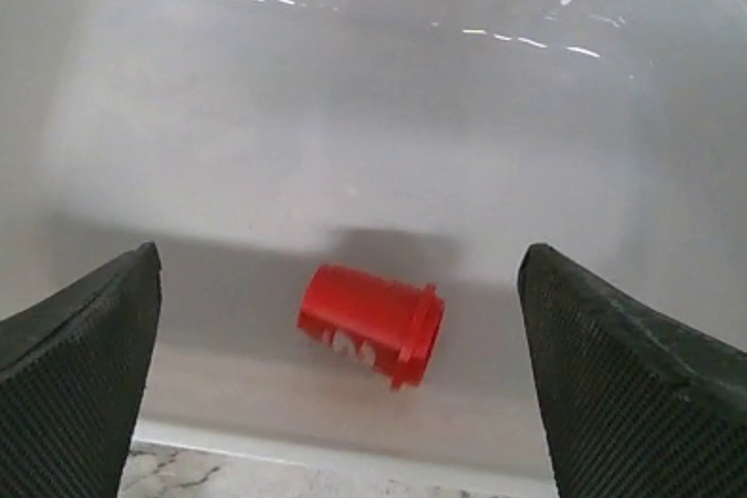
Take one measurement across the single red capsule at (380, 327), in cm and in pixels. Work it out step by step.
Physical size ~ 4.4 cm
Edge pixels: (302, 306), (435, 342)
Apparent size = sqrt((435 - 302)**2 + (342 - 306)**2) = 138 px
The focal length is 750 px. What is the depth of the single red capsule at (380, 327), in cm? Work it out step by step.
Distance from the camera = focal length * physical size / apparent size = 750 * 4.4 / 138 = 23.9 cm
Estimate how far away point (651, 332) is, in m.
0.097
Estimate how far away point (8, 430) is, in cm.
8.4
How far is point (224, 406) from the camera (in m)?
0.259
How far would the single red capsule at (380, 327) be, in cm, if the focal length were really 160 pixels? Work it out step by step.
Distance from the camera = focal length * physical size / apparent size = 160 * 4.4 / 138 = 5.1 cm
